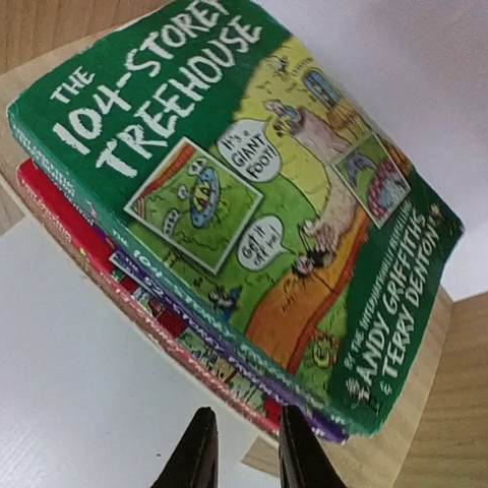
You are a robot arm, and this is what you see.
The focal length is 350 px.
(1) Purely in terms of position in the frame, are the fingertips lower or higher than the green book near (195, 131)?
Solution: lower
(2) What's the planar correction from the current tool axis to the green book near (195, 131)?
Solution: 21 mm left; 69 mm up
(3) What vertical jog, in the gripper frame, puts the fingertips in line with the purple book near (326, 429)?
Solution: 52 mm down
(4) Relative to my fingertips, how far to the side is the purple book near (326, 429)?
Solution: 36 mm right
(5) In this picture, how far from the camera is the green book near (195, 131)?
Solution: 133 mm
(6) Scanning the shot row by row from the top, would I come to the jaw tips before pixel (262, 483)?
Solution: yes
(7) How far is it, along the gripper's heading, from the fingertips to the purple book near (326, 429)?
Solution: 30 mm
